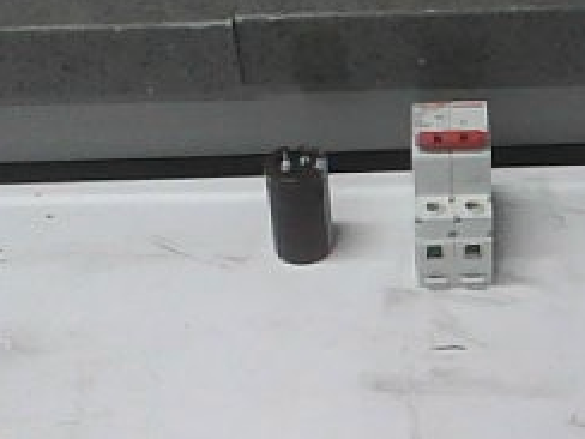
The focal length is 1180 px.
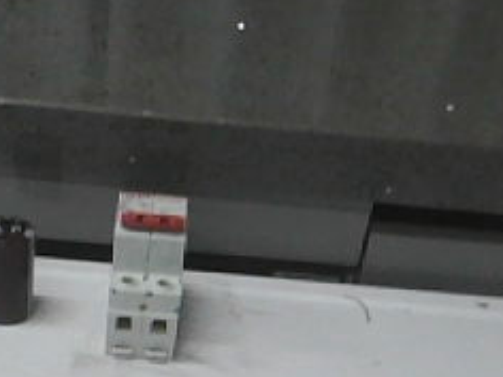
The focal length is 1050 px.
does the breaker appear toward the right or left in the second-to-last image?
right
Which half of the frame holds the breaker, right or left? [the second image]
left
